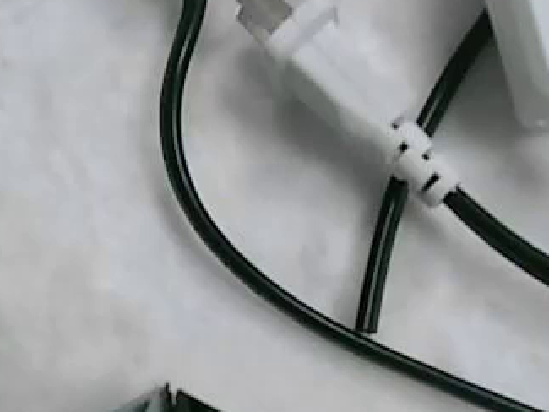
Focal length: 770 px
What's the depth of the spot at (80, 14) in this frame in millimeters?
143 millimetres
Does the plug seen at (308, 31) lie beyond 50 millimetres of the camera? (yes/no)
yes
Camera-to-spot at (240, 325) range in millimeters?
130 millimetres
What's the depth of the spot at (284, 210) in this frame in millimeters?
131 millimetres
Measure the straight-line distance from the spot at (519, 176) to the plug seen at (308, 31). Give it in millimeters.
41 millimetres
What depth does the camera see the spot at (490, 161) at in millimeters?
128 millimetres
